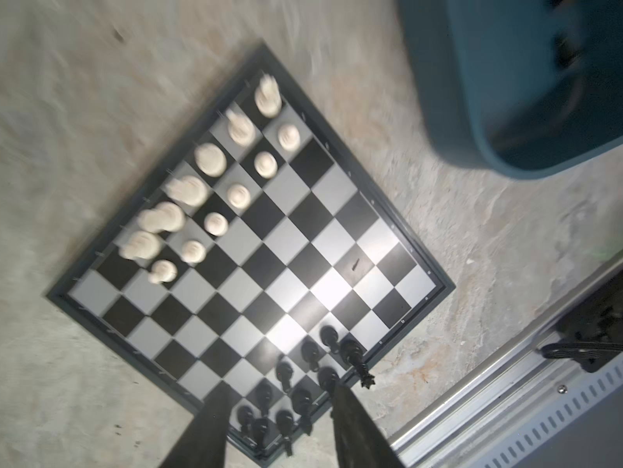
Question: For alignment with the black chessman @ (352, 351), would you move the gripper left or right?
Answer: Right.

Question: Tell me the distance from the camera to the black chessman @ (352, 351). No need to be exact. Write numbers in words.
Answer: Twenty-four centimetres.

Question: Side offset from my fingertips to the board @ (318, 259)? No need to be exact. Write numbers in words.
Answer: Right by three centimetres.

